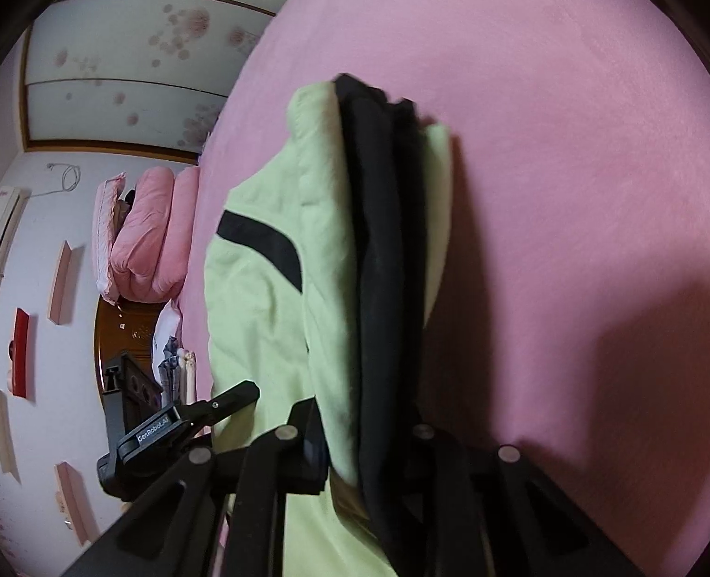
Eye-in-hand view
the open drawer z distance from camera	open drawer not visible
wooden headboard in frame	1
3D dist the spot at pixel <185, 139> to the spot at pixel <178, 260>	140.3 cm
